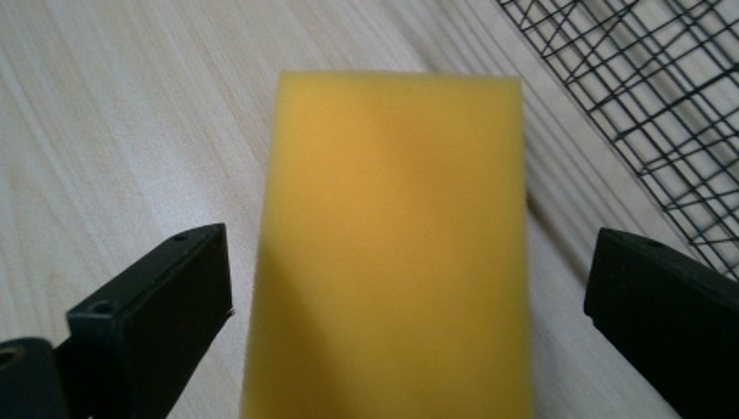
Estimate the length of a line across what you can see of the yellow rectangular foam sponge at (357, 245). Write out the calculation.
Real size ≈ 6.9 cm
Edges: (260, 245), (525, 245)
Apparent size = 525 − 260 = 265 px
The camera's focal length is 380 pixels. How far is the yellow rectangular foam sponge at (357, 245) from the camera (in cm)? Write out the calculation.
Distance = focal length × real size ÷ apparent size = 380 × 6.9 ÷ 265 = 9.9 cm
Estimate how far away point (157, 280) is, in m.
0.061
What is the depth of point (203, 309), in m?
0.073
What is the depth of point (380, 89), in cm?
10.6
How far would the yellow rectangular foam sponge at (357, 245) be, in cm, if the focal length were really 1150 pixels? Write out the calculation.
Distance = focal length × real size ÷ apparent size = 1150 × 6.9 ÷ 265 = 29.9 cm
